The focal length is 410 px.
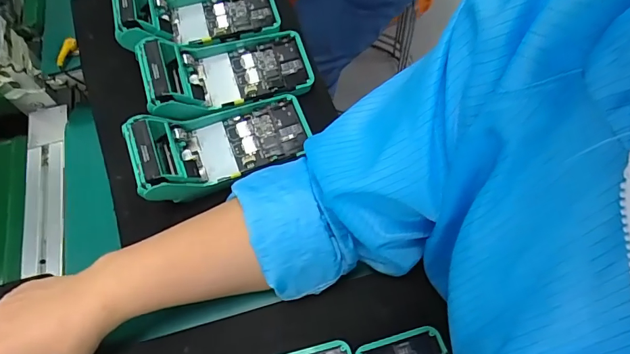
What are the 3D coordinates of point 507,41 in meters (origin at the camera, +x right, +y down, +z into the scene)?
(0.096, -0.067, 0.205)

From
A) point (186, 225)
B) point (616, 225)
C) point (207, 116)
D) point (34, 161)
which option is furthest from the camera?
point (34, 161)

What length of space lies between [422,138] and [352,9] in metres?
0.552

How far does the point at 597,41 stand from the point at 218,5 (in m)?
0.391

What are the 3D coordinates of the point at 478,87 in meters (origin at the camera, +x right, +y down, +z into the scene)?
(0.087, -0.048, 0.221)

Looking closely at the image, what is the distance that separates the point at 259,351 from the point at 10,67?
1.224 ft

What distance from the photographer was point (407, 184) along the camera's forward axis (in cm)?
26.6

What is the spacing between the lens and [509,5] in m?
0.202

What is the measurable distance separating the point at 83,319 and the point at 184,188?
0.134 m

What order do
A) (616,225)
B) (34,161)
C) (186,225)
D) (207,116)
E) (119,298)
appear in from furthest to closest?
1. (34,161)
2. (207,116)
3. (186,225)
4. (119,298)
5. (616,225)

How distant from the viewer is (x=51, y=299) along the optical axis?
0.307 m

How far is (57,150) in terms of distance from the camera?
457mm

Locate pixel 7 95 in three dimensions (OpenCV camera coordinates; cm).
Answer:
(-33.5, -8.9, 45.1)

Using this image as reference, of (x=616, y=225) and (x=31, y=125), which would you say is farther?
(x=31, y=125)

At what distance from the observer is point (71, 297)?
30.6 centimetres

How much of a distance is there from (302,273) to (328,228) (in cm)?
4.1

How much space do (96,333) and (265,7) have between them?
36.7 centimetres

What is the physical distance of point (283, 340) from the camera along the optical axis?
1.122 feet

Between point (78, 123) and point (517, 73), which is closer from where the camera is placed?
point (517, 73)

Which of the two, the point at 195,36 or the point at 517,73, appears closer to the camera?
the point at 517,73

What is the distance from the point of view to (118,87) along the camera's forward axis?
1.562 ft

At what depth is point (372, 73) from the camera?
1.337m

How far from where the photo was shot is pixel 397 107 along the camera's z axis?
0.282 metres
